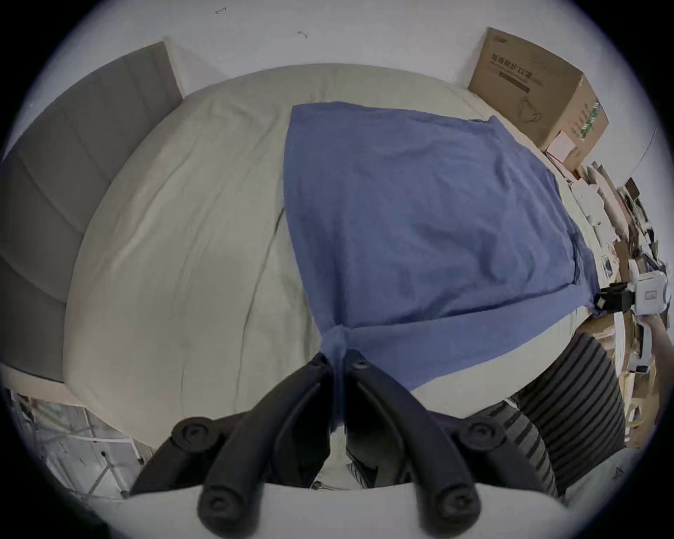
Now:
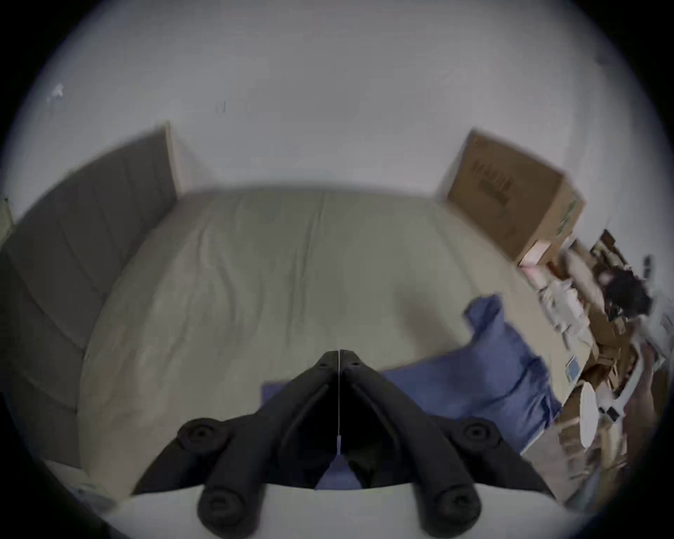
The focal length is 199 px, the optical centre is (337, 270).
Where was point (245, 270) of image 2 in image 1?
[258, 98]
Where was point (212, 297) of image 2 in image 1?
[222, 117]
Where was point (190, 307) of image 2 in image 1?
[198, 130]
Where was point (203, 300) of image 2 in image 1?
[212, 122]
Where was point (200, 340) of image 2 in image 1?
[204, 143]
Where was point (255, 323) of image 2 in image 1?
[268, 117]
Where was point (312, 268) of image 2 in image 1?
[329, 89]
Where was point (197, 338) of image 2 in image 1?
[201, 143]
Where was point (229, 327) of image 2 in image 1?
[238, 125]
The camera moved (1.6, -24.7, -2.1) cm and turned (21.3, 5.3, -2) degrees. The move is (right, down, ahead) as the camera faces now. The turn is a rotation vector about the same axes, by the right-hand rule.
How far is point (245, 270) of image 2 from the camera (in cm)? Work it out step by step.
Match in image 1: (258, 98)
Lens distortion: too large to triangulate
Depth ≈ 42.3 cm
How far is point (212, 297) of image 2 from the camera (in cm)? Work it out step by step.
Match in image 1: (222, 117)
Lens distortion: too large to triangulate
Depth ≈ 36.1 cm
